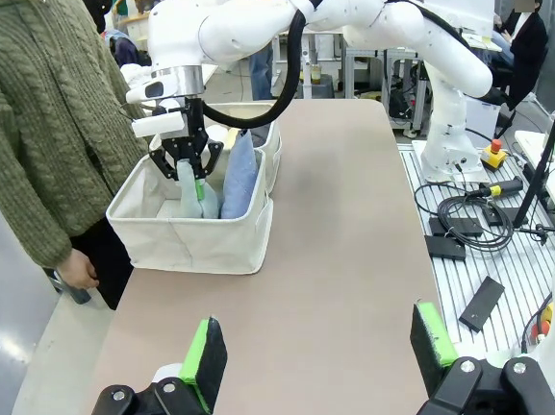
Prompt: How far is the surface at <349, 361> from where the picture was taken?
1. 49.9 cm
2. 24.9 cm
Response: 1

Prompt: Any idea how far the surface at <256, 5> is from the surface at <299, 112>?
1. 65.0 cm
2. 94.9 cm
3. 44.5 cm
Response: 1

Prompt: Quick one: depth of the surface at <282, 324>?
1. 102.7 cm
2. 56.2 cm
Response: 2

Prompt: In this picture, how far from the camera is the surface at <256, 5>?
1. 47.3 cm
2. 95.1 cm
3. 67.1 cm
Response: 1

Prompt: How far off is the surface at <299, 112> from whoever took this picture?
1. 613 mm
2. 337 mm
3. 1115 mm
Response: 3

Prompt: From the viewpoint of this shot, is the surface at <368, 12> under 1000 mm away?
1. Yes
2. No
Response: 1

